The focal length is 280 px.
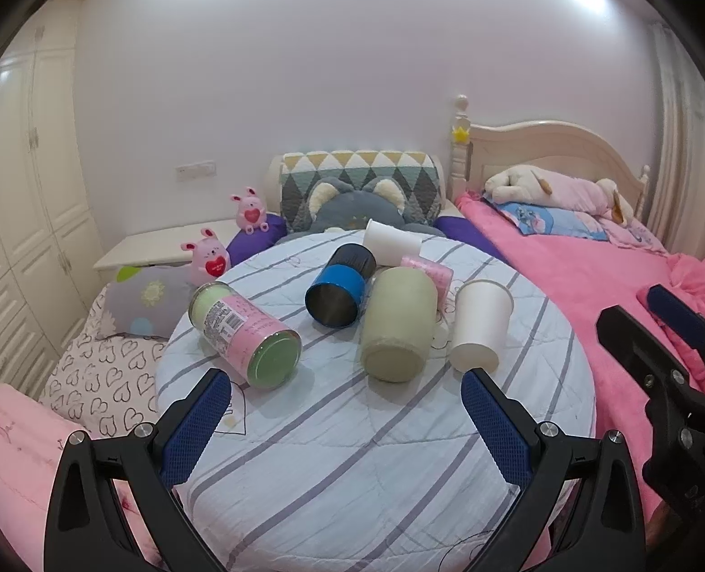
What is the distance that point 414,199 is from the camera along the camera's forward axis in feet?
3.515

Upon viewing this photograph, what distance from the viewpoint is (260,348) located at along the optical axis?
0.733 feet

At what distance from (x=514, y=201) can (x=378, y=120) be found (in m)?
0.691

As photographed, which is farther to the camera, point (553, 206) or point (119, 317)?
point (553, 206)

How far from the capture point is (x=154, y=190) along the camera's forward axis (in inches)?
47.02

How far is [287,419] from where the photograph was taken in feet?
0.732

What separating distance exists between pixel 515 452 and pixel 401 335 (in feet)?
0.569

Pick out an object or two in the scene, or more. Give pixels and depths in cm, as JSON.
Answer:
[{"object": "green-and-pink jar", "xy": [246, 333], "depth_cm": 23.1}, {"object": "green cup", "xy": [398, 327], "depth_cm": 24.1}, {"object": "white paper cup", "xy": [478, 325], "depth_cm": 24.9}]

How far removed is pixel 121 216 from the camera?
1247 millimetres

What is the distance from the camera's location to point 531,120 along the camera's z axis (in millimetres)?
1018

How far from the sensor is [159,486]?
4.0 cm

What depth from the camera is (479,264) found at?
17.64 inches

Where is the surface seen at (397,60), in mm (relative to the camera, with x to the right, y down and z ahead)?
(206, -981, 903)

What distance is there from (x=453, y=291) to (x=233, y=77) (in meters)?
1.283

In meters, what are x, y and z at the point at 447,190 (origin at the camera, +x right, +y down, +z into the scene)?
(0.466, -0.465, 1.251)

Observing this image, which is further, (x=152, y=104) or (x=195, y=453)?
(x=152, y=104)

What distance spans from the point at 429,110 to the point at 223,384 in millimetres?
1321

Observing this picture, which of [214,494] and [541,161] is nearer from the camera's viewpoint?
[214,494]
